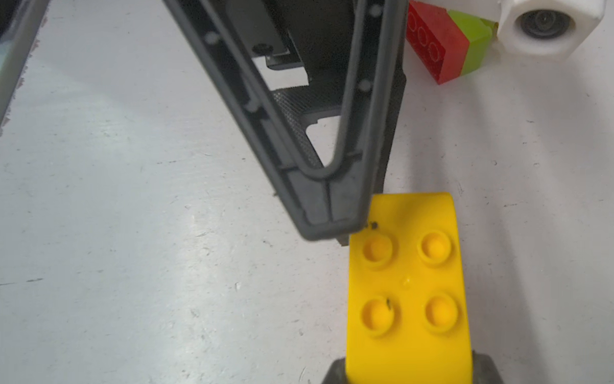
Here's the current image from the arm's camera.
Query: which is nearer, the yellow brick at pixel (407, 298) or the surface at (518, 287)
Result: The yellow brick at pixel (407, 298), it seems.
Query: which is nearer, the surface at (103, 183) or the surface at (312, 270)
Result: The surface at (312, 270), it seems.
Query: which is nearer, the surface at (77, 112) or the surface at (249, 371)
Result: The surface at (249, 371), it seems.
